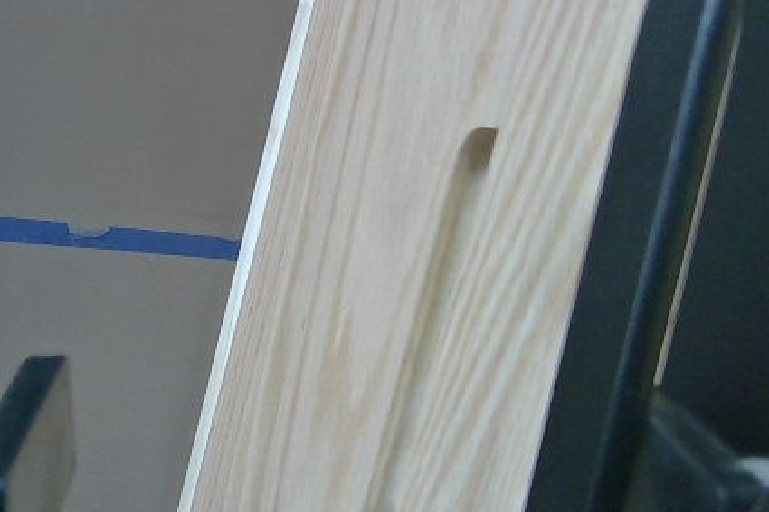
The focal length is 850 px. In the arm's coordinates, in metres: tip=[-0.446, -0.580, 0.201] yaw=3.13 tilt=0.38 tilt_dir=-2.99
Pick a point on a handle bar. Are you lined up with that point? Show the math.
Handle bar: at (634, 234)
Spot straight below the gripper: (121, 207)
Offset right in the image: about 0.029 m
Offset up in the image: about 0.034 m, ignoring height (the point only appears below the landing spot because of the viewpoint)
Image right, in the arm's axes = (cos(yaw), sin(yaw)) = (cos(3.13), sin(3.13)) = (-1.000, 0.012)
Image up, in the arm's axes = (-sin(yaw), cos(yaw)) = (-0.012, -1.000)
Move = offset right * image right + offset up * image up = 0.029 * (-1.000, 0.012) + 0.034 * (-0.012, -1.000) = (-0.029, -0.034) m
Target = tip + move = (-0.446, -0.580) + (-0.029, -0.034) = (-0.475, -0.614) m
Length of the move = sqrt((-0.029)^2 + (-0.034)^2) = 0.045 m
Lined up (within 0.02 m)? 0.045 >= 0.02, so no
